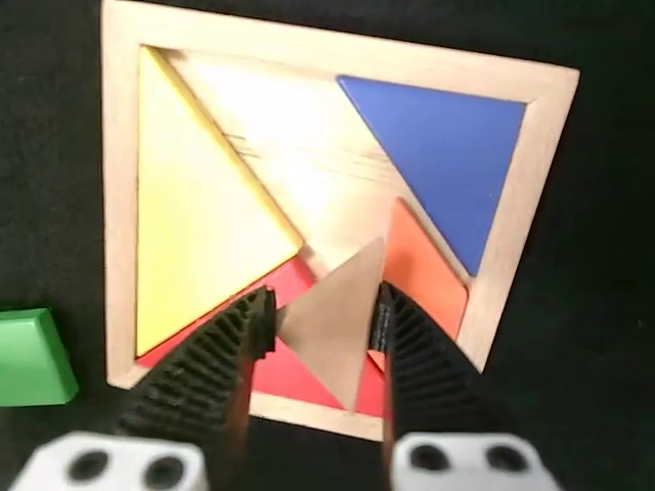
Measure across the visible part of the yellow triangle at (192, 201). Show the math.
True size ≈ 4.3 cm
Edge pixels: (138, 201), (274, 202)
Size in the image = √((274 - 138)² + (202 - 201)²) = 136 px
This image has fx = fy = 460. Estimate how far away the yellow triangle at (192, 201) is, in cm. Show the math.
Depth = focal length · true size / size in the image = 460 · 4.3 / 136 = 14.5 cm
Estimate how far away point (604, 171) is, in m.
0.129
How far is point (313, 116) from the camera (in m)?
0.131
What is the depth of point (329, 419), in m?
0.164
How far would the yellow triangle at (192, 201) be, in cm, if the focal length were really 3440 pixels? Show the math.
Depth = focal length · true size / size in the image = 3440 · 4.3 / 136 = 108.8 cm
